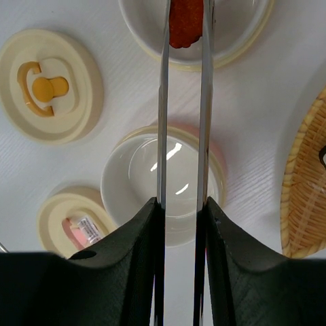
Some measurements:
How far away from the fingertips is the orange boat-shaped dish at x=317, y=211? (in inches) Close to 6.2 in.
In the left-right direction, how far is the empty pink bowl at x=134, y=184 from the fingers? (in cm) It's 5.2 cm left.
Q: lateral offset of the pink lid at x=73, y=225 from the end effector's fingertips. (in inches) Something like 5.1 in left.
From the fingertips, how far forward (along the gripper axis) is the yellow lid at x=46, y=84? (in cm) 15.2 cm in the pointing direction.
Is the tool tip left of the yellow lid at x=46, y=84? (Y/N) N
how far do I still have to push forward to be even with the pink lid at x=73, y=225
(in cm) I'd say 6.6 cm.
